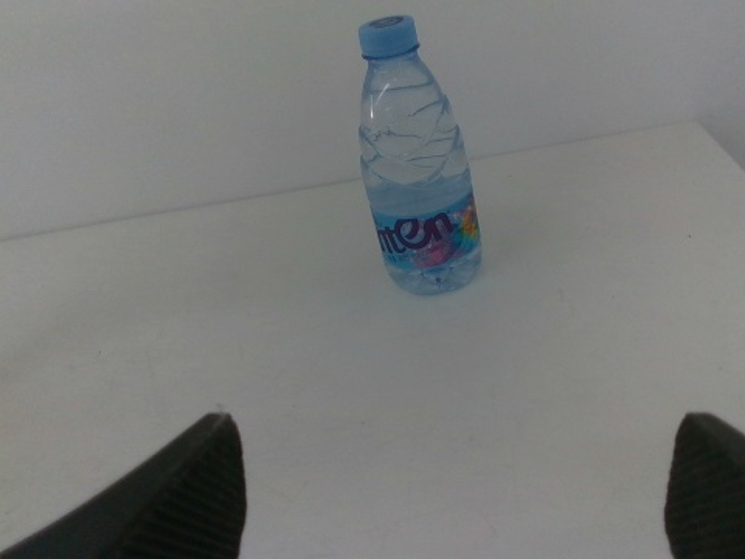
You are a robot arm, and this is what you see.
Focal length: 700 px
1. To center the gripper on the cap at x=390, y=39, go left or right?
Left
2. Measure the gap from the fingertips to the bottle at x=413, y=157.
30.7 cm
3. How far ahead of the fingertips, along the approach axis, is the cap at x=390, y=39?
30.0 cm
